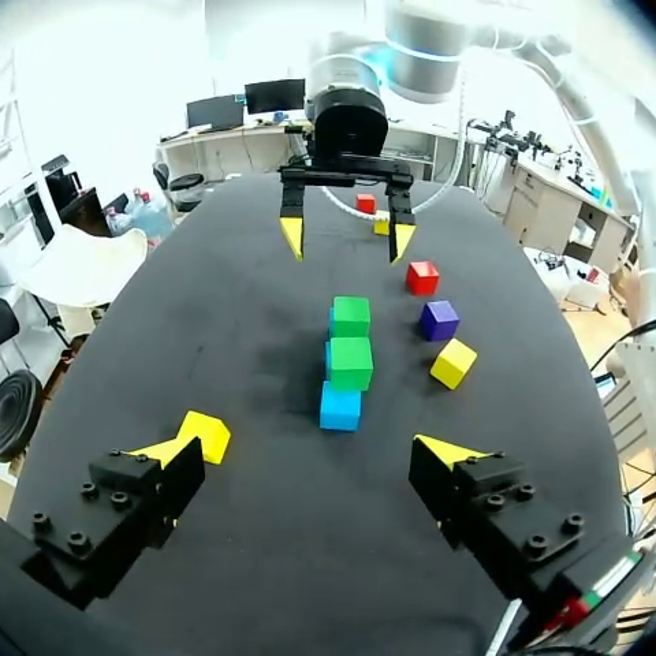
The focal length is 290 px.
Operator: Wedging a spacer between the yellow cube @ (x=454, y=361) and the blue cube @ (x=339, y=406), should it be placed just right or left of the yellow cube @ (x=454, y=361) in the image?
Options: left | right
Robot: left
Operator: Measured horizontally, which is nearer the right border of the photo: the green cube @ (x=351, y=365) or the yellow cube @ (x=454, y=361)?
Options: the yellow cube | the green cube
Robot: the yellow cube
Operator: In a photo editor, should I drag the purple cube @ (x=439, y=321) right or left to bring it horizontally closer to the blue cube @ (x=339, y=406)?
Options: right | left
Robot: left
